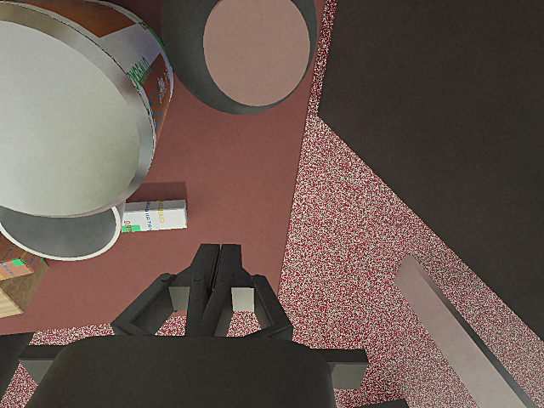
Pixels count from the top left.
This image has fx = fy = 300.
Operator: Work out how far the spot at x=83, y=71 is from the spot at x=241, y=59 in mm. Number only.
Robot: 50
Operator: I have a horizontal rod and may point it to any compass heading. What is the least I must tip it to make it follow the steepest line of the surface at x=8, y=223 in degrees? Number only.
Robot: 86
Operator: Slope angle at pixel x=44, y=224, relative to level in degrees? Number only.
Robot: 84
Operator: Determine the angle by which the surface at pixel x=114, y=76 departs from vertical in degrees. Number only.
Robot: 45
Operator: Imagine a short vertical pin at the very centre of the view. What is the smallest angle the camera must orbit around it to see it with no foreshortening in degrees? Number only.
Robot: 54
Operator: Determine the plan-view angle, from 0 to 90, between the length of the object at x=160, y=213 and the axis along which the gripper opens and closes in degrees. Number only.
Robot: 2
